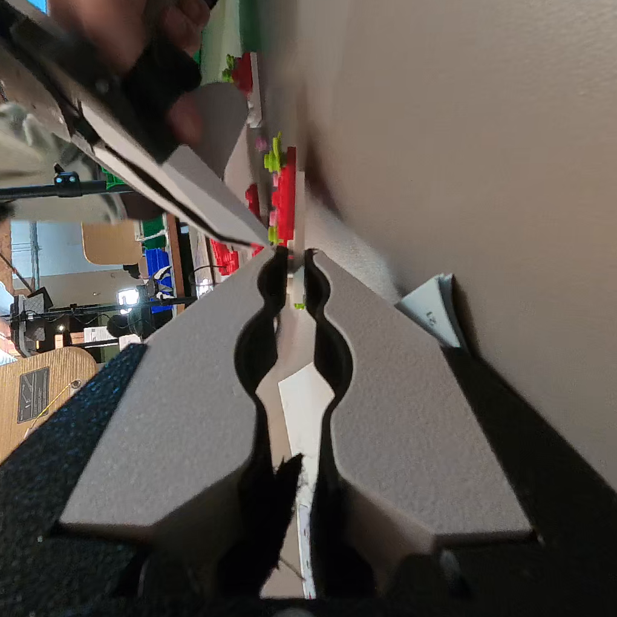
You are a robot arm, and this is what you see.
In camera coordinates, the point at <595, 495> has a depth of 70 millimetres.
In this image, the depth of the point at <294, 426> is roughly 243 millimetres.
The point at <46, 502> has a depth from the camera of 66 millimetres.
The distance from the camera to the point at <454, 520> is 66 millimetres.
